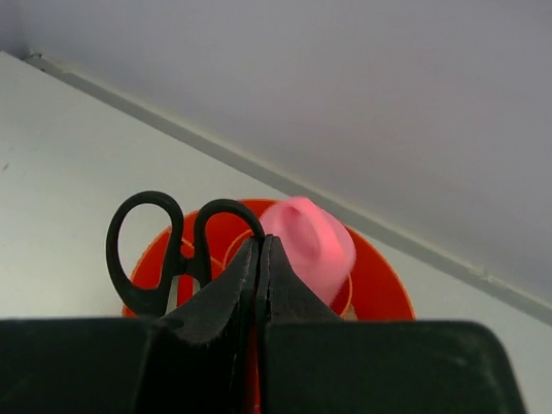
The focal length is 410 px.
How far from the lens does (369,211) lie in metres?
0.425

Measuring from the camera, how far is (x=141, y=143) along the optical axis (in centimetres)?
42.4

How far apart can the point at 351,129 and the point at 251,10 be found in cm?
14.2

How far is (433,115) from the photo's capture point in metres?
0.343

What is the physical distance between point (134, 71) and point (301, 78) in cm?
21.2

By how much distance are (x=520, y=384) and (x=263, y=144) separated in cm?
31.2

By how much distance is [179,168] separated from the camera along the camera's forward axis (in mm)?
407

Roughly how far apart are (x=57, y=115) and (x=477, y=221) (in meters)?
0.440

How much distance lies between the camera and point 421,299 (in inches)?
13.47

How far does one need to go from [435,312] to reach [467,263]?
0.299 feet

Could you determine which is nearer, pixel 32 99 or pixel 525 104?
pixel 525 104

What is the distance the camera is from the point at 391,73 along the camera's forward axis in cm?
33.8

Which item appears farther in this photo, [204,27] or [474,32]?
[204,27]

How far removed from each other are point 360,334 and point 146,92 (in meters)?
0.494

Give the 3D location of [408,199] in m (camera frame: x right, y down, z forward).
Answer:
(0.130, -0.008, 0.399)

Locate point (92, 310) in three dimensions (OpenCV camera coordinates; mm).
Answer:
(-127, 71, 281)

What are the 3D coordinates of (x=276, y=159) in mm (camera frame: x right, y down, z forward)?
(1, -52, 443)

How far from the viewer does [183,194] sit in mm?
381

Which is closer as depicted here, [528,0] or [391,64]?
[528,0]

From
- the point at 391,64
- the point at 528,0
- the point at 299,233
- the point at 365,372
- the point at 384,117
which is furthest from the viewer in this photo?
the point at 384,117

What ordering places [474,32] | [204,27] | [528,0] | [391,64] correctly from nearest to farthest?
[528,0], [474,32], [391,64], [204,27]

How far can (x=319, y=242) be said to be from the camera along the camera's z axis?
15.9 cm

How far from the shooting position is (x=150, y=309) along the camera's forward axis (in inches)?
5.87
